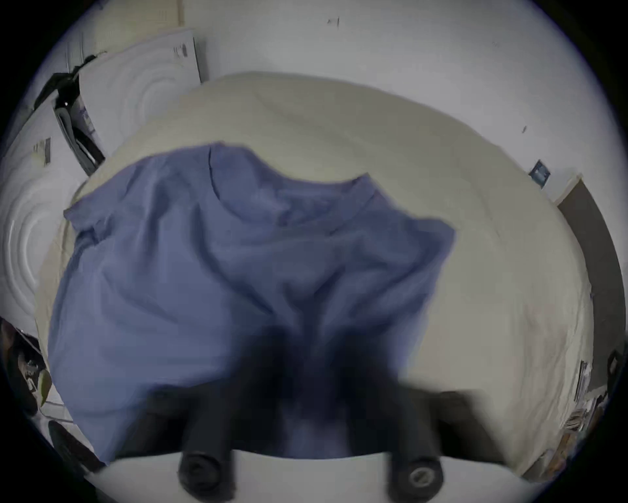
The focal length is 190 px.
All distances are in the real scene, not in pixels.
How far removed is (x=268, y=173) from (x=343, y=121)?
195 millimetres

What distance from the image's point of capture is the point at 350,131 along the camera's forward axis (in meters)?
0.239

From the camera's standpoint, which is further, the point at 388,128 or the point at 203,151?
the point at 388,128

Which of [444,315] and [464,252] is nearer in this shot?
[444,315]

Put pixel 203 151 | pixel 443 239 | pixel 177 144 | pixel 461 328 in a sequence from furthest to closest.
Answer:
pixel 177 144, pixel 203 151, pixel 443 239, pixel 461 328

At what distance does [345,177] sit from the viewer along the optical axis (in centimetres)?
18.2

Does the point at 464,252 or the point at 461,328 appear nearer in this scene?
the point at 461,328

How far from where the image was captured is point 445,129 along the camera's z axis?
36.2 centimetres

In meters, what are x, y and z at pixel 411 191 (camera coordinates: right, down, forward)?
(0.109, -0.069, 0.183)

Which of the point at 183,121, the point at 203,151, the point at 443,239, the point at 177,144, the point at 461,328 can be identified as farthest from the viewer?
the point at 183,121

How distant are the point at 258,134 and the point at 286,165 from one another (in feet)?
0.292

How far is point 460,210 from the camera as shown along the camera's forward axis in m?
0.180

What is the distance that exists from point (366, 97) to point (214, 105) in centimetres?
39.6

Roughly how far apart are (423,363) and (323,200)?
154 mm

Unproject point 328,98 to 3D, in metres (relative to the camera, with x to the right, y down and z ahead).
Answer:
(0.034, -0.359, 0.334)

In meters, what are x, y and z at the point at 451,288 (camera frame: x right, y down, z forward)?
(0.121, 0.031, 0.133)

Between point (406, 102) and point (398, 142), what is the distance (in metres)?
0.444

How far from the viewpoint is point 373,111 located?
0.315 metres

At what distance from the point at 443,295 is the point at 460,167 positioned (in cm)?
26.7

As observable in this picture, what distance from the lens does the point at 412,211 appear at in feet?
0.547

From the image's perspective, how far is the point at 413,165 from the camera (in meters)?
0.210

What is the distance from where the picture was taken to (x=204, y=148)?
180mm

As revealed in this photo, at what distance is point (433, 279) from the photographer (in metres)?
0.130
